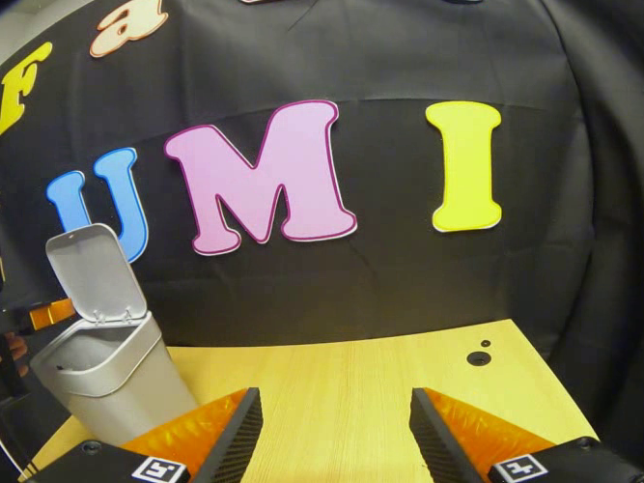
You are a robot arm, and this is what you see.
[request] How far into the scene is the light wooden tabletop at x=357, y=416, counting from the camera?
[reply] Estimated at 455 mm.
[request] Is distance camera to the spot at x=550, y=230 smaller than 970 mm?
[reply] yes
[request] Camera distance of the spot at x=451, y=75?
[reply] It's roughly 471 mm from the lens.
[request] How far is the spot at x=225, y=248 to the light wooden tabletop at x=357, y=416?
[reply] About 458 mm apart.
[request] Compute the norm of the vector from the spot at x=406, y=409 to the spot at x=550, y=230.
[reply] They're about 526 mm apart.
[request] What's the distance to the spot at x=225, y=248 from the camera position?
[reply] It's roughly 631 mm from the lens.
